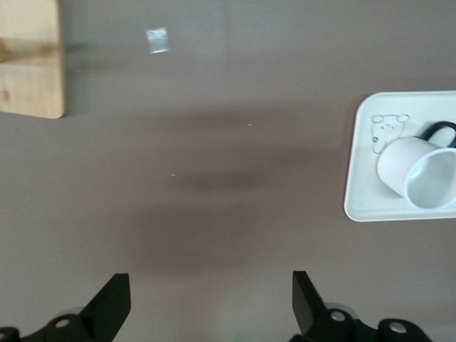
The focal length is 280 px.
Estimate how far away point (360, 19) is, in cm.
37.6
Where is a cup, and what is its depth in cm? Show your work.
Location: (420, 181)
Edge pixels: (416, 137), (416, 208)
Size in pixels = 208 − 137 = 71 px
Physical size ≈ 11.0 cm
Distance from the camera = focal length × physical size / size in pixels = 280 × 11.0 / 71 = 43.4 cm
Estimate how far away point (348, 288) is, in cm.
54.6
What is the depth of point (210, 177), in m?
0.449
